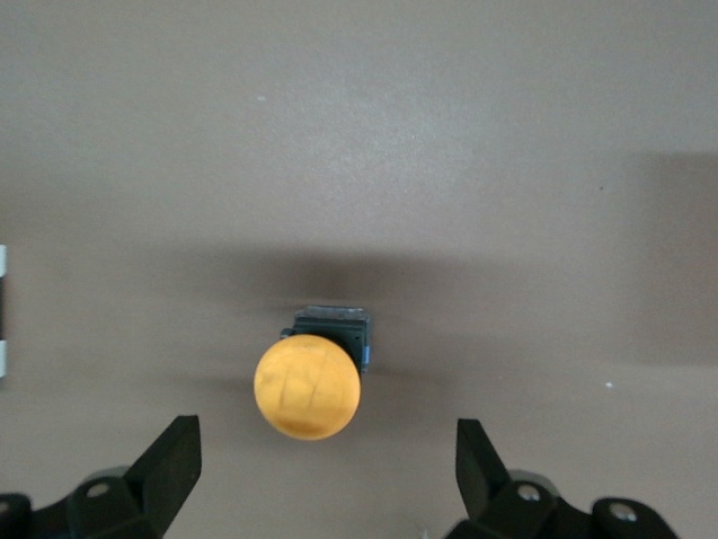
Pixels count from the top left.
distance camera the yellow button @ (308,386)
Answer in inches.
6.1 in.
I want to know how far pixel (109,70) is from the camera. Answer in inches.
8.6 in.
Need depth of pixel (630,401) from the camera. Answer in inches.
9.4 in.
